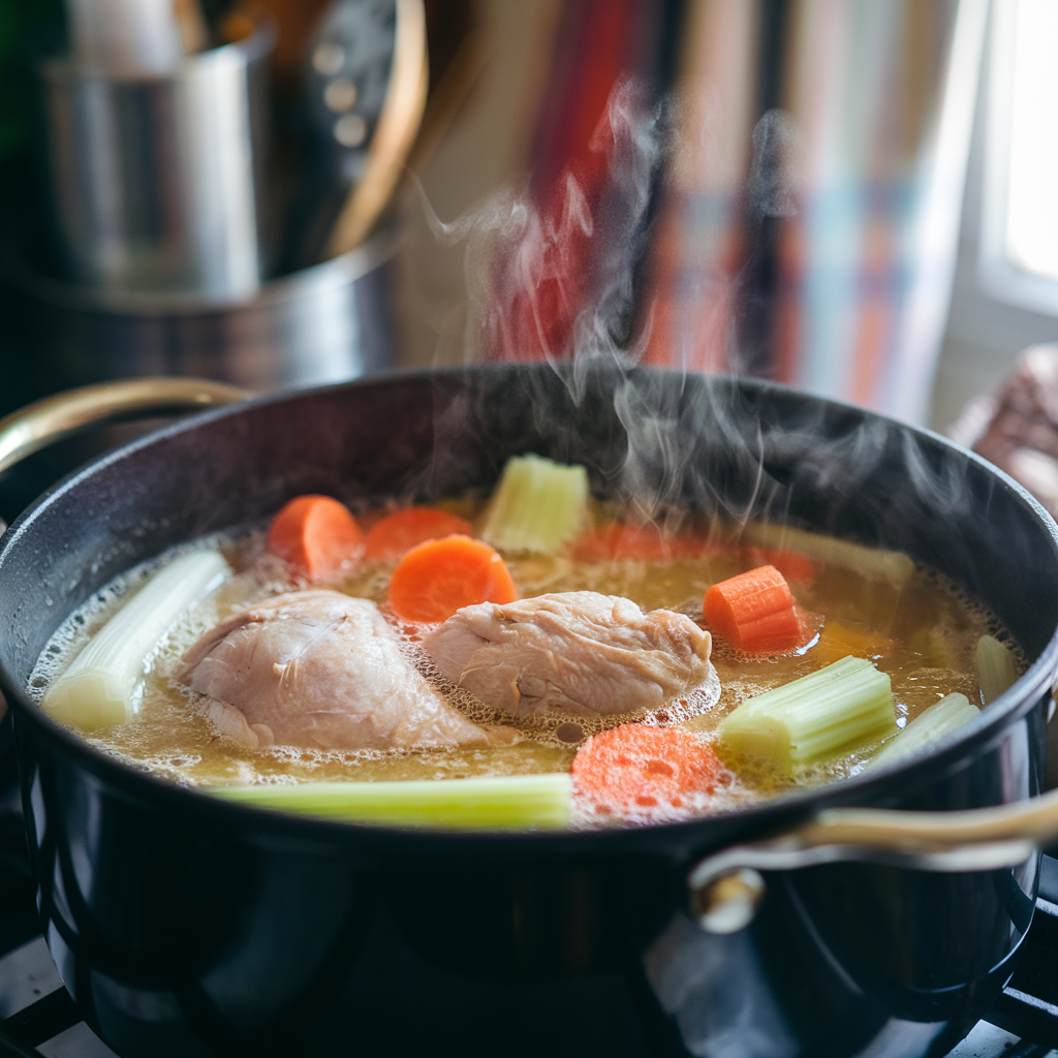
What is the length of the carrot slice at [645, 767] at its widest or tallest, whichever is longer?
A) 2.4 centimetres
B) 3.8 centimetres
B
how far is it the pale green celery at [426, 801] to the carrot slice at [645, 767]
A) 12.7 centimetres
B) 25.0 centimetres
C) 48.9 centimetres
D) 6.5 centimetres
D
At what distance from the camera does the pale green celery at [426, 801] appear?
A) 17.5 centimetres
B) 43.6 centimetres
C) 27.6 centimetres
B
